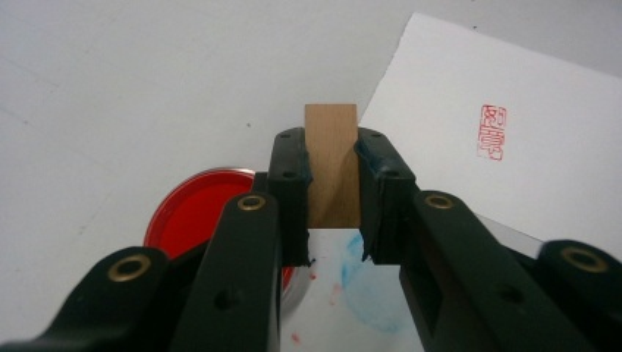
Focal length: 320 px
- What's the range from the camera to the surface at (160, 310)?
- The depth is 5.7 cm.
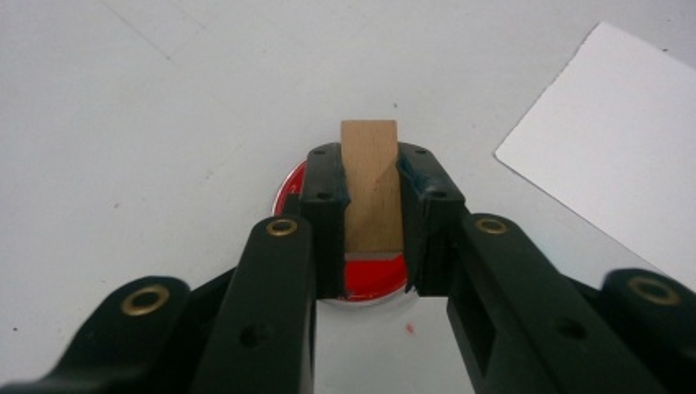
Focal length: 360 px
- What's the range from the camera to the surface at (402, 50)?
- The depth is 20.9 cm.
